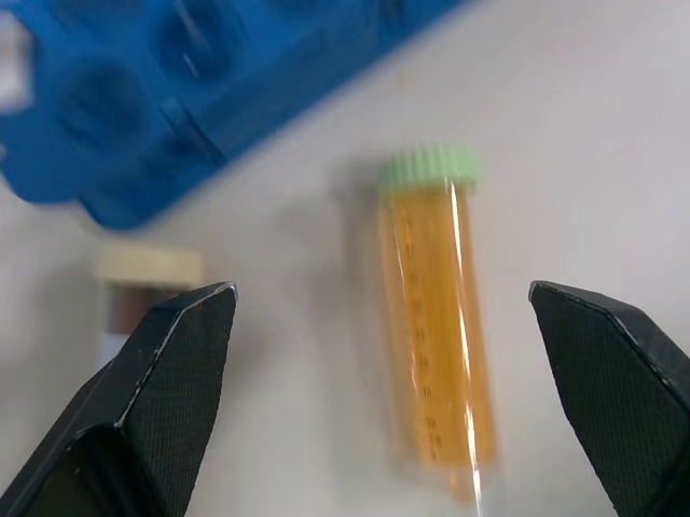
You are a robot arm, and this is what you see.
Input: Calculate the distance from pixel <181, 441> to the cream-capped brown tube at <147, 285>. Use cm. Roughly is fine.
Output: 8 cm.
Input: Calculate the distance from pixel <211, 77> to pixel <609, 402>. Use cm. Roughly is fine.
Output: 13 cm.
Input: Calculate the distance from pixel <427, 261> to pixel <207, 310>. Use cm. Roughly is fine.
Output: 8 cm.
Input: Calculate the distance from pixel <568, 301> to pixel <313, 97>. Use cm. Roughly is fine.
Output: 12 cm.
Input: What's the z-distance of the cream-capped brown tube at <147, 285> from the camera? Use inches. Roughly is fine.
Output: 5 in.
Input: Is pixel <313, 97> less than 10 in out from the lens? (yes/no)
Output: Yes.
